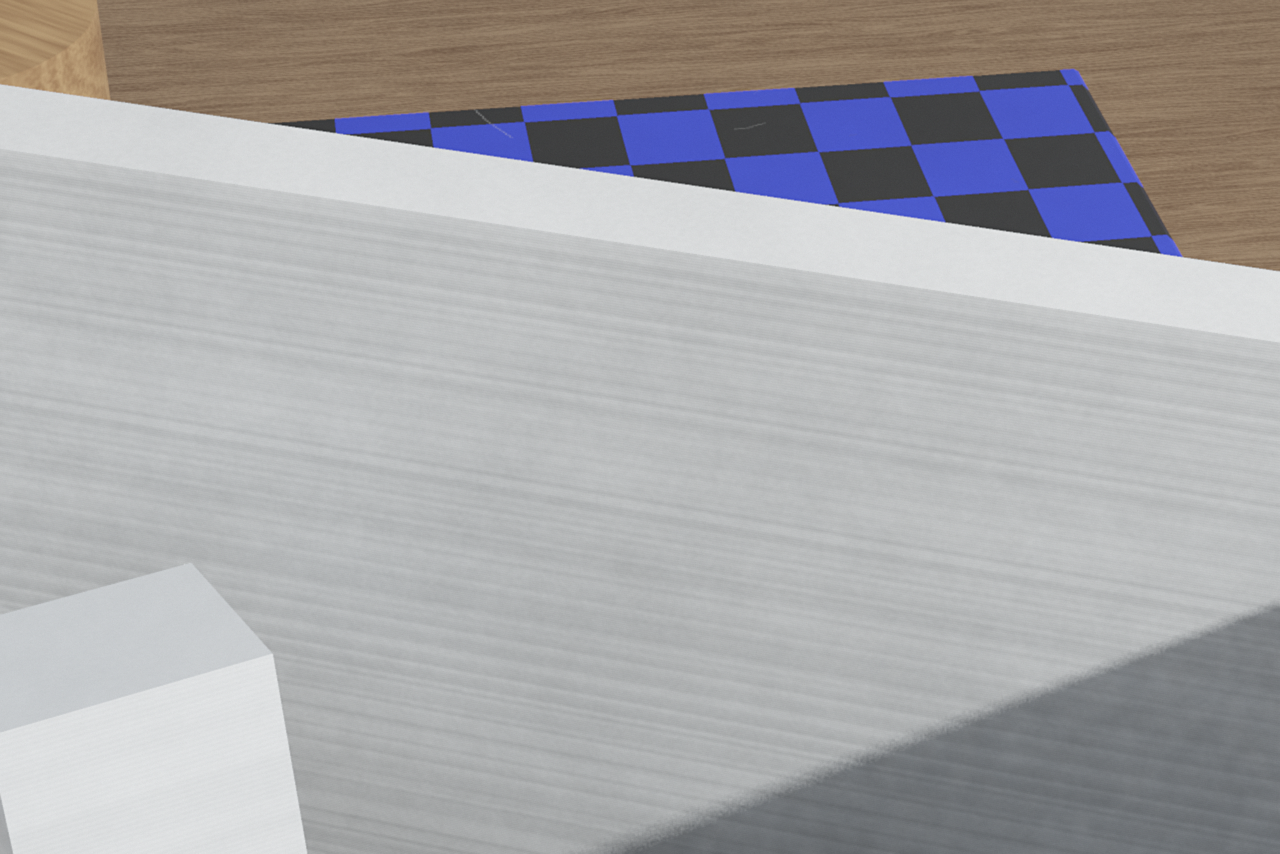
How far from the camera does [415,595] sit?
314 millimetres

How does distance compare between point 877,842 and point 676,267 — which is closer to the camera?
point 676,267

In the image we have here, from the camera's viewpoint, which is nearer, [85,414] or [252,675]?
[252,675]

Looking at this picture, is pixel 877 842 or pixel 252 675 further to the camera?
pixel 877 842

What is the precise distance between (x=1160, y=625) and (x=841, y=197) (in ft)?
1.038

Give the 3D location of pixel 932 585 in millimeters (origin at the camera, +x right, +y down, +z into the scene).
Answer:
(34, 18, 292)

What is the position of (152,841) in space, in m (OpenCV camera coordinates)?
(-0.053, 0.045, 0.275)

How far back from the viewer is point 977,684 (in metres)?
0.300

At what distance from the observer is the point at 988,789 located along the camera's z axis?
310mm

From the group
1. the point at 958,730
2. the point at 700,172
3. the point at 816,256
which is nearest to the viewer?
the point at 816,256

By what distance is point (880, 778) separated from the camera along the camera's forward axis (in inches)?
12.33

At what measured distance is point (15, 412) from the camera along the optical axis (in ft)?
1.025

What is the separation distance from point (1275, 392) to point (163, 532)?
0.139 m

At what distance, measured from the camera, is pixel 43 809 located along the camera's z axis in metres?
0.268

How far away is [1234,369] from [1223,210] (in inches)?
73.49

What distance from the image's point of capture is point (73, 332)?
11.88 inches

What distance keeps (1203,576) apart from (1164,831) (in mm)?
41

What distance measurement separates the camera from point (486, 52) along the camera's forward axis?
2267 mm

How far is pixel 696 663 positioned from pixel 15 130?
103 millimetres

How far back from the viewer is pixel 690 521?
29.5 cm

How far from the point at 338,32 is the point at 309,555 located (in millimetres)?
2027

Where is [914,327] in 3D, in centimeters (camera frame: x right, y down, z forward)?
(3.0, -1.1, 27.1)

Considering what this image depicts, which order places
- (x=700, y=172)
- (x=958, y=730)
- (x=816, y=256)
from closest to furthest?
(x=816, y=256) < (x=958, y=730) < (x=700, y=172)
